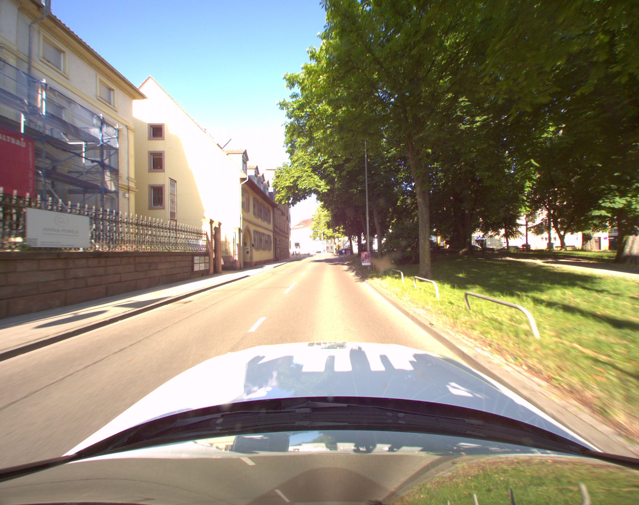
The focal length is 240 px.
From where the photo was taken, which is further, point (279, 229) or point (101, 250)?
point (279, 229)

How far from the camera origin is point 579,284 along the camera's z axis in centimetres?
685

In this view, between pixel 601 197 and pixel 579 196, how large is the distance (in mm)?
15813

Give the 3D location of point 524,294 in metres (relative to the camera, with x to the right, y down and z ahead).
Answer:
(5.01, 1.07, 5.98)

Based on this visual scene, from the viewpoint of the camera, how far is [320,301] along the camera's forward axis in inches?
277

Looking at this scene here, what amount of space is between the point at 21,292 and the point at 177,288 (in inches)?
163

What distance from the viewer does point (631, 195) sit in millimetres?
10044

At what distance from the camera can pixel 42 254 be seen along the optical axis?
607cm

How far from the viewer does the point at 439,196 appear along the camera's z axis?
20.3 m

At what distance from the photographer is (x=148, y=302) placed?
284 inches

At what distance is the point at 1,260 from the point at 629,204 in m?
20.3

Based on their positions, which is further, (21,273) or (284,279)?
(284,279)

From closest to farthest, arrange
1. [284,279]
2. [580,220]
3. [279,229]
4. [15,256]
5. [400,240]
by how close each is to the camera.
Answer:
1. [15,256]
2. [284,279]
3. [400,240]
4. [580,220]
5. [279,229]

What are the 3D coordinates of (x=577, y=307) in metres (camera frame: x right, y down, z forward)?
(5.11, 1.13, 4.82)

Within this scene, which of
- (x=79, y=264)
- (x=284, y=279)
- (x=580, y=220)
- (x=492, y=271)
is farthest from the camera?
(x=580, y=220)

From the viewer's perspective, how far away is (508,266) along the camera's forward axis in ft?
36.0

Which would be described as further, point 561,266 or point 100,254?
point 561,266

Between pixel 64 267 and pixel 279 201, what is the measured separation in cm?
1430

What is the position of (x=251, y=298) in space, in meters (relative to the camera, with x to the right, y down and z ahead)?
(-2.34, 1.51, 7.67)

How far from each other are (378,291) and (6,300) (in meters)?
9.62

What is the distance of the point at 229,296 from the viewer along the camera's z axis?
8282mm

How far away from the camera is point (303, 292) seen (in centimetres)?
850

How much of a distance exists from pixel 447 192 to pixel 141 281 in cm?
2075
